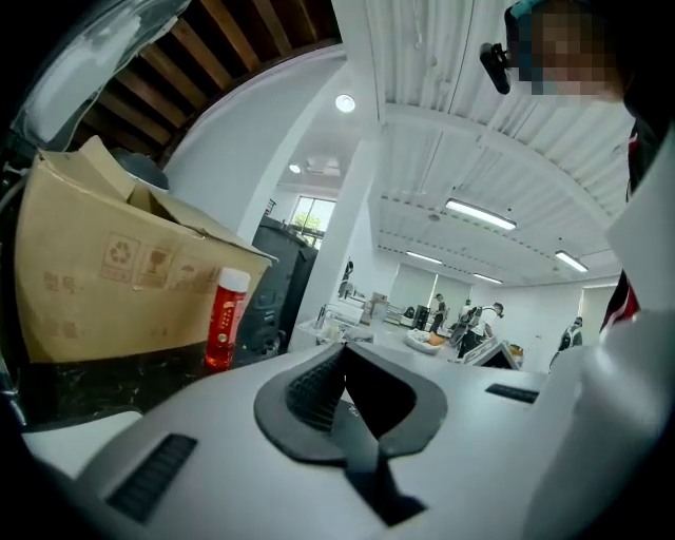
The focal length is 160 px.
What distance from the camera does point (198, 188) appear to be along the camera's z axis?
694 millimetres

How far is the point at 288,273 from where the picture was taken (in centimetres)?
118.9

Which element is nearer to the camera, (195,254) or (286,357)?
(286,357)

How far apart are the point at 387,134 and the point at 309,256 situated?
175.2cm

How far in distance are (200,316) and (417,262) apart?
4207 mm

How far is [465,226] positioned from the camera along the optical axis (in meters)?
2.694

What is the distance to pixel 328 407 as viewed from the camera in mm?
79

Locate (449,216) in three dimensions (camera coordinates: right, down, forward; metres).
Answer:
(2.197, -1.013, 2.695)

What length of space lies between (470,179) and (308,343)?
2706 millimetres

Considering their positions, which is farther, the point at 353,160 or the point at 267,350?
the point at 353,160

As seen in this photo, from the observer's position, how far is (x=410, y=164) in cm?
193.8

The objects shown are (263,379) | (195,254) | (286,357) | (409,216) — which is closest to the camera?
(263,379)

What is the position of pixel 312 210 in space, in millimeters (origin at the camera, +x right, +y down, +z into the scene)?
(-590, -1315, 3485)

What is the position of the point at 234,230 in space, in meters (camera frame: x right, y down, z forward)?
(-0.419, -0.151, 0.567)

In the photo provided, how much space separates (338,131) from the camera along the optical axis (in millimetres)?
1776

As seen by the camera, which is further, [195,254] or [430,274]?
[430,274]

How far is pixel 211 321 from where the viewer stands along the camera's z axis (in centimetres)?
26.2

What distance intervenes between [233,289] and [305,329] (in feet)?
1.903

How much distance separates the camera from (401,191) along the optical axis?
2.669 metres

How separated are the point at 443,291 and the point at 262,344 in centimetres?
403.2

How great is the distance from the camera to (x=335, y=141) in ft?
6.458

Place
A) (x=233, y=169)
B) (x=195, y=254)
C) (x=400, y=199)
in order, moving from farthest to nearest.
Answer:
(x=400, y=199), (x=233, y=169), (x=195, y=254)

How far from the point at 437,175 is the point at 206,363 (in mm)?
2865
